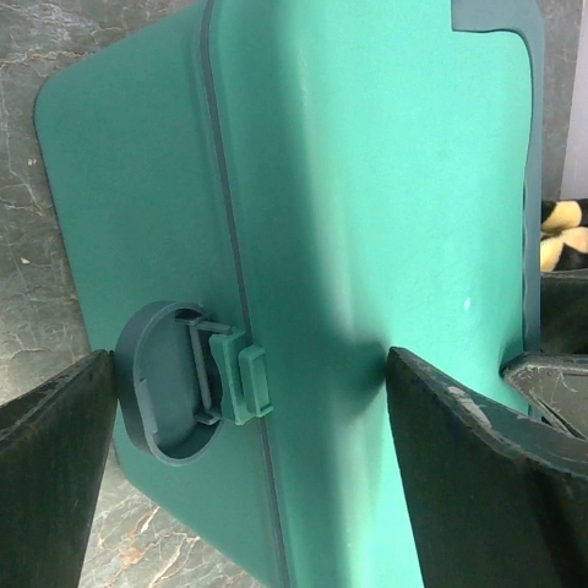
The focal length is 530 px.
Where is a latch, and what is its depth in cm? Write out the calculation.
Location: (189, 364)
Opposite edges: (183, 304), (200, 453)
Apparent size = √((200 − 183)² + (453 − 304)²) = 150 px
Real size ≈ 4.4 cm
Distance = focal length × real size ÷ apparent size = 530 × 4.4 ÷ 150 = 15.5 cm
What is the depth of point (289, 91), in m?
0.12
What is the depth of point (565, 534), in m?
0.06
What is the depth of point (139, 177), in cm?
16.9
